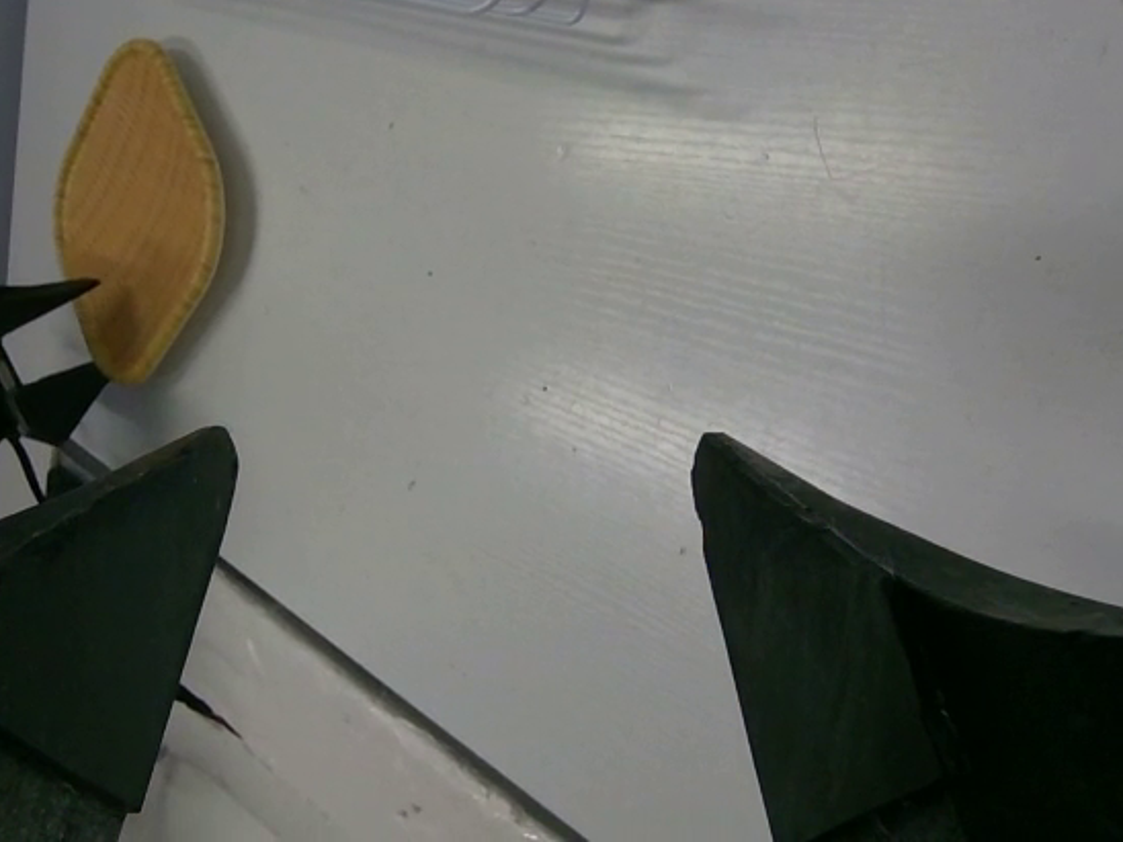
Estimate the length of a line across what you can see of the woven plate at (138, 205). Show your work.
Actual size ≈ 22.4 cm
Opposite edges: (139, 41), (139, 382)
Size in the image = 382 - 41 = 341 px
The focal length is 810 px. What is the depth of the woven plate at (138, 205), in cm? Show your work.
Distance from the camera = focal length * actual size / size in the image = 810 * 22.4 / 341 = 53.2 cm
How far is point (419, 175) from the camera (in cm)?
39.1
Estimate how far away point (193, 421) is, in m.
0.531
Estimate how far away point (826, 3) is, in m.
0.266
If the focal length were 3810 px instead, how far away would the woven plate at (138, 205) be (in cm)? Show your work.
Distance from the camera = focal length * actual size / size in the image = 3810 * 22.4 / 341 = 250.3 cm
